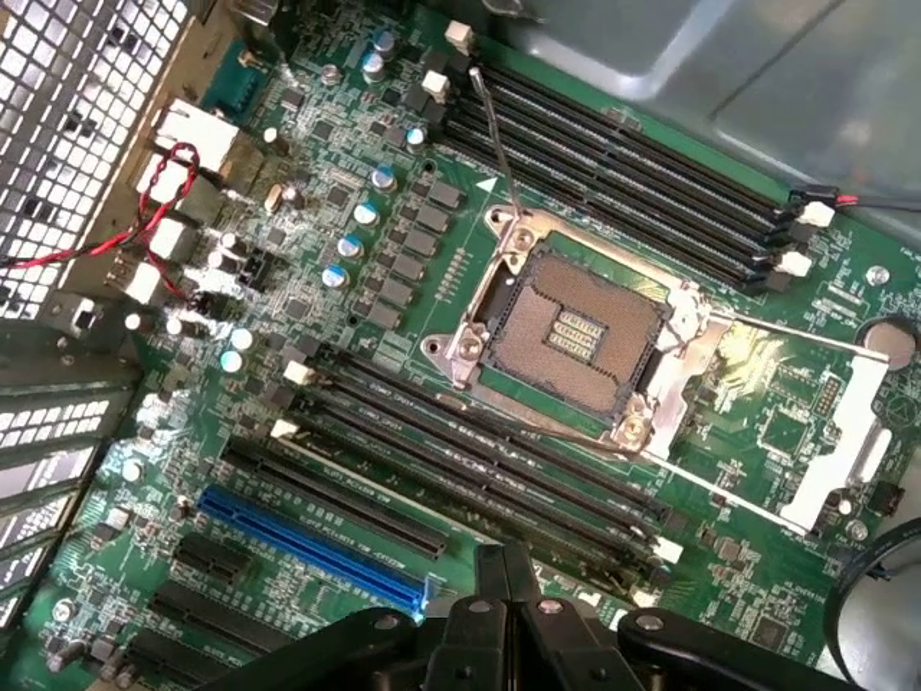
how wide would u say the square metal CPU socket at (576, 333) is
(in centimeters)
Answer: 5.9 centimeters.
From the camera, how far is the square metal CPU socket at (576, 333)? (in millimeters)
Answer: 220 millimeters.
